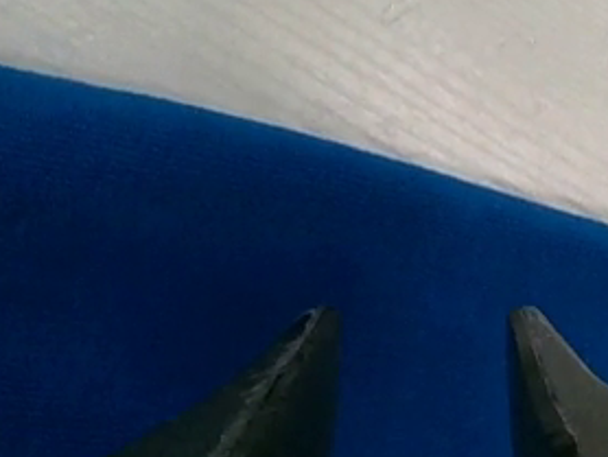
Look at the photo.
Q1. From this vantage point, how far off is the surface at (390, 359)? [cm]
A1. 18.8

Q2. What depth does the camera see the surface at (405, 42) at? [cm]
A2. 18.3

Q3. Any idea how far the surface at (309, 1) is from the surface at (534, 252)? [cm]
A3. 7.5

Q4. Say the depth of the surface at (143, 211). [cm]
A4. 17.5

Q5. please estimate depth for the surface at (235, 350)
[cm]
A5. 18.2

